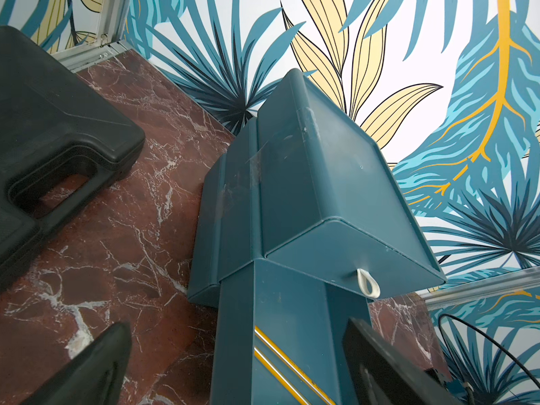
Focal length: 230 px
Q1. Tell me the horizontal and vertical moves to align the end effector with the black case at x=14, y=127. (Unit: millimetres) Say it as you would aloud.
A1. left: two hundred five millimetres; up: fifty-one millimetres

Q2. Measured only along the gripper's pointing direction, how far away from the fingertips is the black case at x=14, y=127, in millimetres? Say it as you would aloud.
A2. one hundred fifty-two millimetres

